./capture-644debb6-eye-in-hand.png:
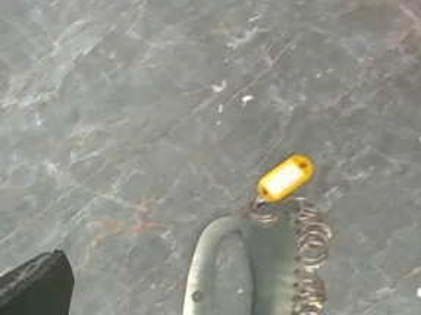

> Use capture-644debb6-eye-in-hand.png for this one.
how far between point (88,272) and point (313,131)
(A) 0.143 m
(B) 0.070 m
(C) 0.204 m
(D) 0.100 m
C
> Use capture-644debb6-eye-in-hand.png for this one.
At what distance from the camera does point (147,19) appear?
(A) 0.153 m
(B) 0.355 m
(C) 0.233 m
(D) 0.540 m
D
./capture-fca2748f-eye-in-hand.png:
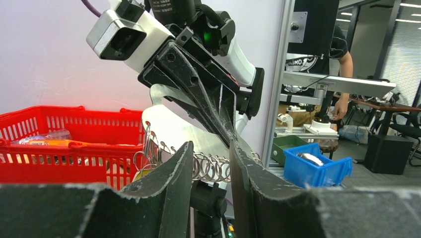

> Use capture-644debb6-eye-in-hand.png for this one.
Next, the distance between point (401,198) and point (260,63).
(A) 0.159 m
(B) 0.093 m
A
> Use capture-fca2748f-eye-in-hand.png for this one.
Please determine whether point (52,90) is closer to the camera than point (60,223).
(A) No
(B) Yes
A
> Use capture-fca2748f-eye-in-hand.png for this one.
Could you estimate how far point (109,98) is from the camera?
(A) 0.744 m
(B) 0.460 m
A
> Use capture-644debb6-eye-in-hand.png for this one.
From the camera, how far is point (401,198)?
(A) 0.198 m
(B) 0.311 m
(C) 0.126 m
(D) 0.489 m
D
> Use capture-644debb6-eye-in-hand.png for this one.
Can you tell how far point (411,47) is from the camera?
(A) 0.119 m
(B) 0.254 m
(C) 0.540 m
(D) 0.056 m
C
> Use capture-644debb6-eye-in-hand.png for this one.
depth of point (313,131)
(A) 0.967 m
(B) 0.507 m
B
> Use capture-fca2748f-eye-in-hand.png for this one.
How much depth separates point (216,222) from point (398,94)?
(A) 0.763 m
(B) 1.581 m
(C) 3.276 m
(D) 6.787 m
C
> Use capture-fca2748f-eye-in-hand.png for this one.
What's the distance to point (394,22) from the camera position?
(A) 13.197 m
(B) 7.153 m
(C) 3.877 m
C
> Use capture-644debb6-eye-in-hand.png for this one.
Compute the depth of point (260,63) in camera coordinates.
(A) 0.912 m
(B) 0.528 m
B
